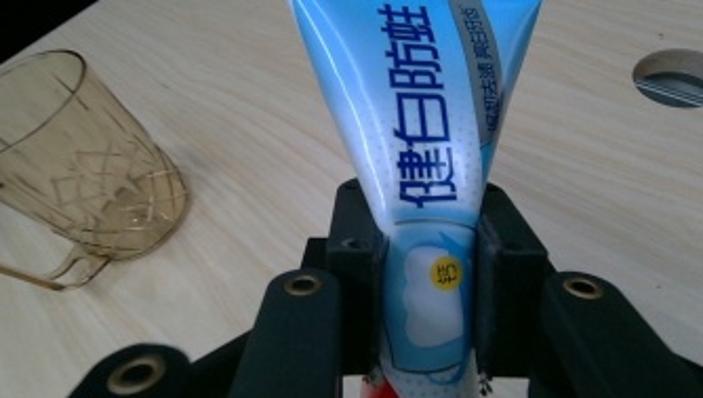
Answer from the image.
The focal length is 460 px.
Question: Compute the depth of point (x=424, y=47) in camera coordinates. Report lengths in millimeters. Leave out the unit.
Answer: 86

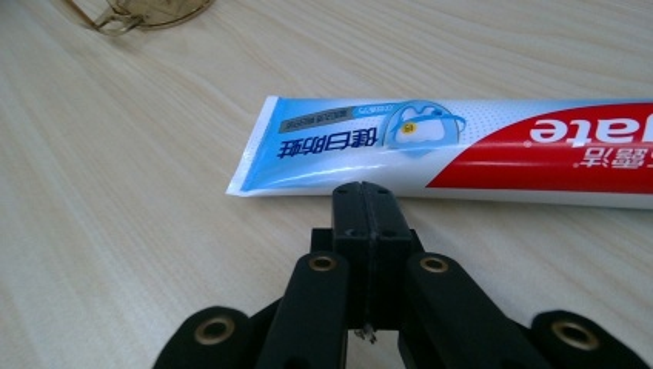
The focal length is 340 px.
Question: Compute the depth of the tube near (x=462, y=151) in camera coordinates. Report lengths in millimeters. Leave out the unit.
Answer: 117

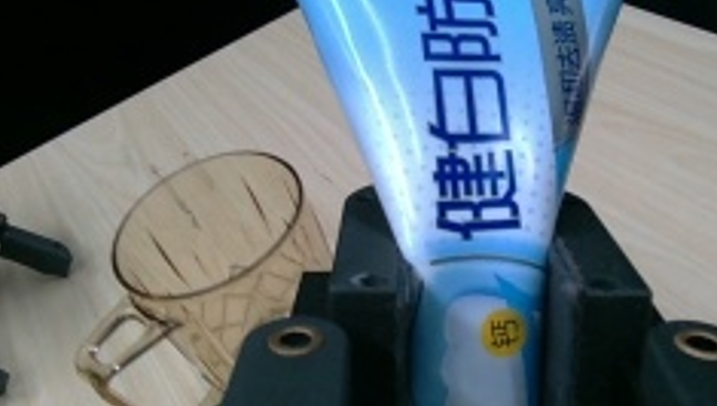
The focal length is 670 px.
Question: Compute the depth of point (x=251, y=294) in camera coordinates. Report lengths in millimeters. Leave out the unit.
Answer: 240

